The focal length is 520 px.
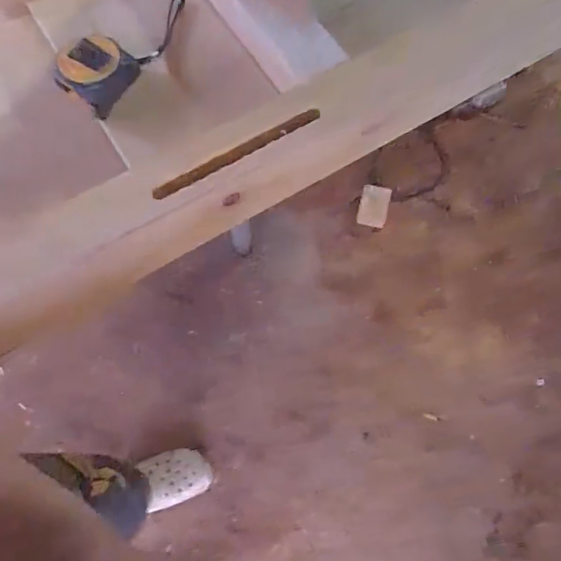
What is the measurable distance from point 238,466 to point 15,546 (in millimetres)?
924

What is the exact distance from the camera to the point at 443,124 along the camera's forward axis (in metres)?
1.406

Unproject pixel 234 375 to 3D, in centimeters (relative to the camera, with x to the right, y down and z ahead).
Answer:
(-11.2, 23.1, 125.7)

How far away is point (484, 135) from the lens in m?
1.433

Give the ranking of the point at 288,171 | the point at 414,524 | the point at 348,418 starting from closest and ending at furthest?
1. the point at 288,171
2. the point at 414,524
3. the point at 348,418

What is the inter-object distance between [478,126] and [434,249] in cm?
36.7

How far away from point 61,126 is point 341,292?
986 mm

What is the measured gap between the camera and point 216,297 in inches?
52.36

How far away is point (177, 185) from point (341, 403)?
0.950m

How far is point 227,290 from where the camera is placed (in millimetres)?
1339

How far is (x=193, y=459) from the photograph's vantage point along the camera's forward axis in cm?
113.8

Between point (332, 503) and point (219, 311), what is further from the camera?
point (219, 311)

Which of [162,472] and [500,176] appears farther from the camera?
[500,176]

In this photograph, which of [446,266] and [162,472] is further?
[446,266]

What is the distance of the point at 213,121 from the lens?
443 millimetres

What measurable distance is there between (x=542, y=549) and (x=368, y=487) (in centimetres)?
36.8

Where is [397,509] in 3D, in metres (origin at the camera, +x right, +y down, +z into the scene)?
(0.257, 0.500, 1.127)

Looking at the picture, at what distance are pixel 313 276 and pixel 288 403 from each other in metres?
0.340

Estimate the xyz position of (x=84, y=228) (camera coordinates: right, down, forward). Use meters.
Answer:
(-0.145, -0.038, 0.382)

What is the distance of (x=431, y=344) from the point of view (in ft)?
4.350

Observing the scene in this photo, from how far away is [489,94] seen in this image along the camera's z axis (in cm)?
141.5

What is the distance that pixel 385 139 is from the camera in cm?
47.3

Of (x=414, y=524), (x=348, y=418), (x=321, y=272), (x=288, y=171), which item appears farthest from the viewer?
(x=321, y=272)
